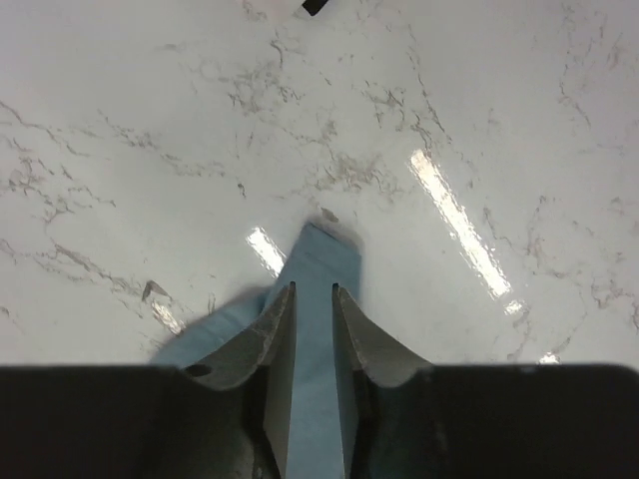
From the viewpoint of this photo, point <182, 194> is 9.5 in away.
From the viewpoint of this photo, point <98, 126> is 9.2 in away.
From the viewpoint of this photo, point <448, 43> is 7.9 in away.
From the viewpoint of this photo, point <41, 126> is 9.3 in away.
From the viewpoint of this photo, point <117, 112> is 9.0 in away.
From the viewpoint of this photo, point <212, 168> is 9.2 in away.
